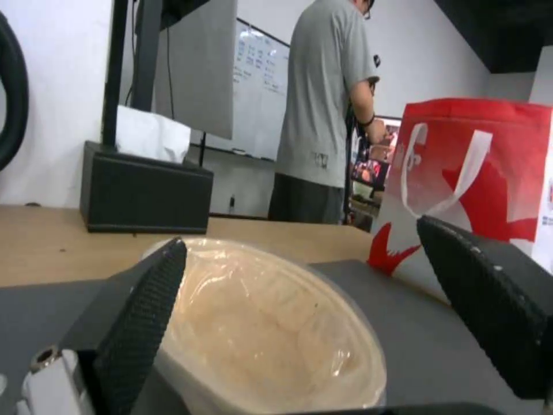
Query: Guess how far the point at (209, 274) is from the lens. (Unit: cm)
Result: 24.5 centimetres
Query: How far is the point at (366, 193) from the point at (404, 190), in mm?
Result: 1350 millimetres
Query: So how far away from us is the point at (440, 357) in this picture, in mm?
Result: 335 millimetres
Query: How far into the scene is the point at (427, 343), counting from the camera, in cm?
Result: 36.0 centimetres
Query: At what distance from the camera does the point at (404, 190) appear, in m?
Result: 0.502 metres
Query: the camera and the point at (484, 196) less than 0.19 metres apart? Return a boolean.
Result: false
